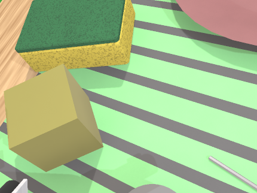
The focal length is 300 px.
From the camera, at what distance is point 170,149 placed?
23.9cm

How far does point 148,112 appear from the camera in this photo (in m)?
0.261

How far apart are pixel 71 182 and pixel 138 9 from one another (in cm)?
19.1

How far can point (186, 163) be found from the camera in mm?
230

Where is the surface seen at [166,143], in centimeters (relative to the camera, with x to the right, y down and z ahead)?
(3.0, 3.7, 24.2)

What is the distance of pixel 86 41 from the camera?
0.268 meters

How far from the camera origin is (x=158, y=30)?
0.304 meters

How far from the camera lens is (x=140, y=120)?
0.849 feet

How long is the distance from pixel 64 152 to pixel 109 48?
0.098 meters

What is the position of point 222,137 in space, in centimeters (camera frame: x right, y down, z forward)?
(7.0, 3.0, 23.3)

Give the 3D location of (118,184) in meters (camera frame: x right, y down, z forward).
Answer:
(-0.008, 0.068, 0.236)

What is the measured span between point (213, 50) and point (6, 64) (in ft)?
0.744

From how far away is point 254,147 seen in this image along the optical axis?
0.223 meters

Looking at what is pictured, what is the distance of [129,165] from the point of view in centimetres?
24.1

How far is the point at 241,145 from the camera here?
0.742 ft
